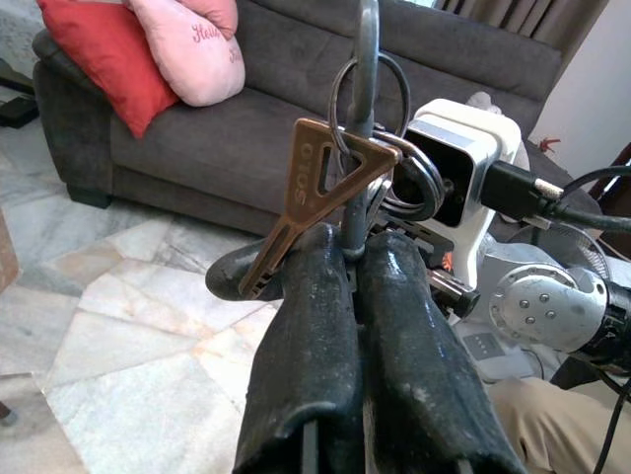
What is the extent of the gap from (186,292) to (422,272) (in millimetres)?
1237

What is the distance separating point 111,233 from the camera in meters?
1.327

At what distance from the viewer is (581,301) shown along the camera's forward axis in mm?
256

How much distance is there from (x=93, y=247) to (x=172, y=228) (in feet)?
0.850

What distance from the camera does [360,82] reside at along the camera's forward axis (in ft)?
0.246

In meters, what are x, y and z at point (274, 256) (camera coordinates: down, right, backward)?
(0.005, -0.012, -0.107)

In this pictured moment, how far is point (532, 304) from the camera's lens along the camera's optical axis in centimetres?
26.8

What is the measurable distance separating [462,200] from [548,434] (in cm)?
60.3

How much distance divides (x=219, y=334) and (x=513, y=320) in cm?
99.4

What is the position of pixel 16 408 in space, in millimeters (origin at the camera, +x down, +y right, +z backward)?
(373, -663, -875)

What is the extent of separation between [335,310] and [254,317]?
1206 millimetres

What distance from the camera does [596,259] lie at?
0.974 feet

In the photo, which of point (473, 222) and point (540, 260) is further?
point (540, 260)

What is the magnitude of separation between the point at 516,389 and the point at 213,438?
2.217ft

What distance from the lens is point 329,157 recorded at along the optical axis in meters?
0.091

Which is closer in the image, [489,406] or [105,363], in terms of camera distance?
[489,406]

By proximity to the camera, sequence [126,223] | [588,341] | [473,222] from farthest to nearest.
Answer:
1. [126,223]
2. [588,341]
3. [473,222]

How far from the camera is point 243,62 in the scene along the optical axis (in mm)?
1399

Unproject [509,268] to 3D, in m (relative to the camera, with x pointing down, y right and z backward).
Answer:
(0.021, 0.131, -0.275)

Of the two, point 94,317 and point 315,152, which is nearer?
point 315,152

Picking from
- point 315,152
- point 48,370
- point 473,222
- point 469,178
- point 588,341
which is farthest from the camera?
point 48,370

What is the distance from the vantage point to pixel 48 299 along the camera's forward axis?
3.552 feet

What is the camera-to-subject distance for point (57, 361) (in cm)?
96.9
